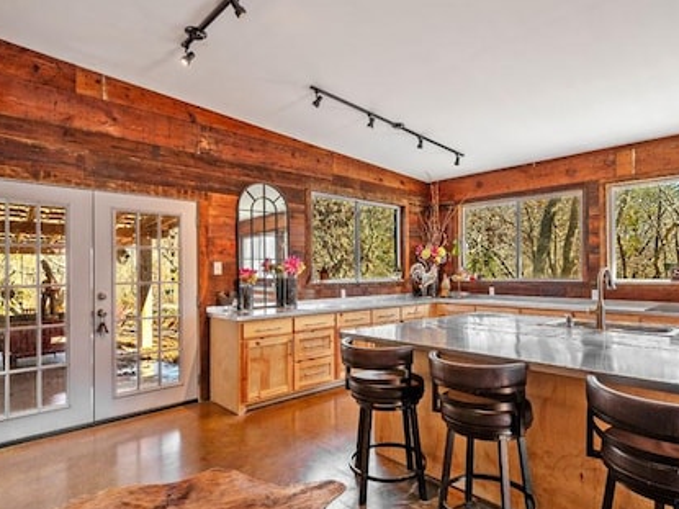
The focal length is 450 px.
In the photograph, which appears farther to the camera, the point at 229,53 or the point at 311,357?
the point at 311,357

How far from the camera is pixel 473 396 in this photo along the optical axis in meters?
2.21

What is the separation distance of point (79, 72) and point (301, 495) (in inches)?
150

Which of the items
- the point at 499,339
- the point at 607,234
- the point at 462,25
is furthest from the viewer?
the point at 607,234

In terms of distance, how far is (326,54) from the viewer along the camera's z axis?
346 cm

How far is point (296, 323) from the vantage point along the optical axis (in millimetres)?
4517

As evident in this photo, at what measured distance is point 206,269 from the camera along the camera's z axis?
15.2 feet

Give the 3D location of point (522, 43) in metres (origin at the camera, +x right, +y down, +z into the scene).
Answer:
(1.27, -1.45, 3.04)

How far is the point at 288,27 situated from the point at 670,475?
3.21 m

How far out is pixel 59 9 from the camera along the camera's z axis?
3.21 meters

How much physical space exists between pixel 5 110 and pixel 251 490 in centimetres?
337

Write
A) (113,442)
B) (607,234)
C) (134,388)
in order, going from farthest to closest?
(607,234) > (134,388) > (113,442)

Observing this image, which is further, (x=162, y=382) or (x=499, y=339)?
(x=162, y=382)

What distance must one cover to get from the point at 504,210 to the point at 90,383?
203 inches

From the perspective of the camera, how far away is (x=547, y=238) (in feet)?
18.2

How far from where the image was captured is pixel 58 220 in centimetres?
384

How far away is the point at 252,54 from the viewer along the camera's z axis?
3.57 meters

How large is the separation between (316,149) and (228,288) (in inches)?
78.7

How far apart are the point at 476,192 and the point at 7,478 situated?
570 centimetres

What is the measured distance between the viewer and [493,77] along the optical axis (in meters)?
3.57

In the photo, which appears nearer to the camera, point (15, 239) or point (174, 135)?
point (15, 239)

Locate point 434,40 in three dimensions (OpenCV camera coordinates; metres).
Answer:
(0.67, -1.49, 3.12)

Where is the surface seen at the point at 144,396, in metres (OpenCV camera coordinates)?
(-1.77, 1.31, 4.20)
